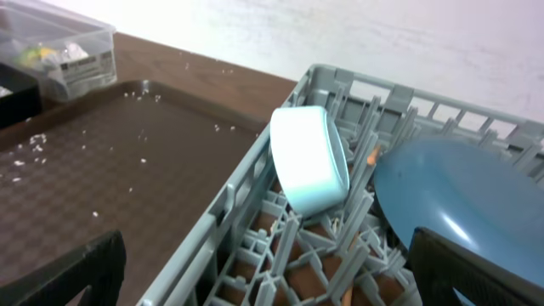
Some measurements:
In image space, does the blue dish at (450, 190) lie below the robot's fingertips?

no

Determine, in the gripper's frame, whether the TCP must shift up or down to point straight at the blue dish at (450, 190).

down

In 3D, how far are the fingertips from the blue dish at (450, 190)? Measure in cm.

20.6

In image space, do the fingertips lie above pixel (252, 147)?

no

